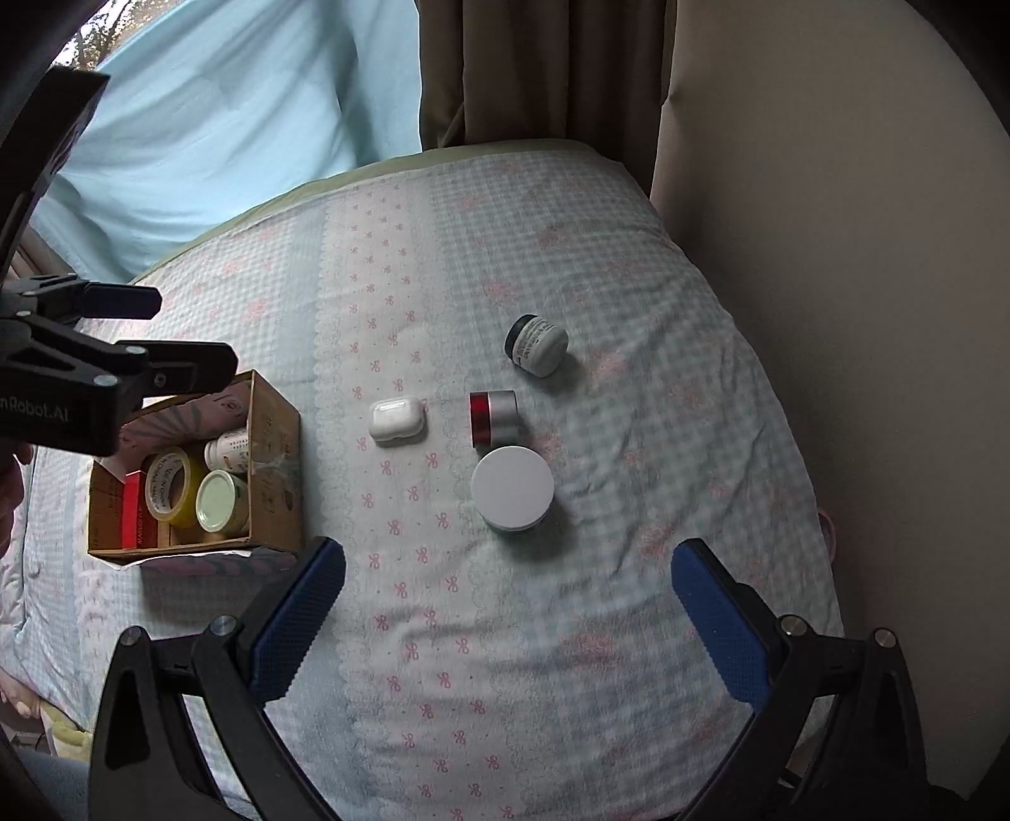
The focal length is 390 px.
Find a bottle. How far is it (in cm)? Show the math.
Position in the image: (534, 343)
Opposite edges: (509, 331), (562, 358)
Apparent size = sqrt((562 - 509)**2 + (358 - 331)**2) = 59 px
Actual size ~ 5.9 cm
Distance = focal length * actual size / apparent size = 390 * 5.9 / 59 = 39.0 cm
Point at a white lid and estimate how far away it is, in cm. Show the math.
Position in the image: (510, 483)
Opposite edges: (512, 446), (512, 531)
Apparent size = 531 - 446 = 85 px
Actual size ~ 7.1 cm
Distance = focal length * actual size / apparent size = 390 * 7.1 / 85 = 32.6 cm
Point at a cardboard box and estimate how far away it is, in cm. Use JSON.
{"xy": [180, 420], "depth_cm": 33.9}
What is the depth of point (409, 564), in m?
0.34
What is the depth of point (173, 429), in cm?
35.0
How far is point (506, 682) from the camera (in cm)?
28.9
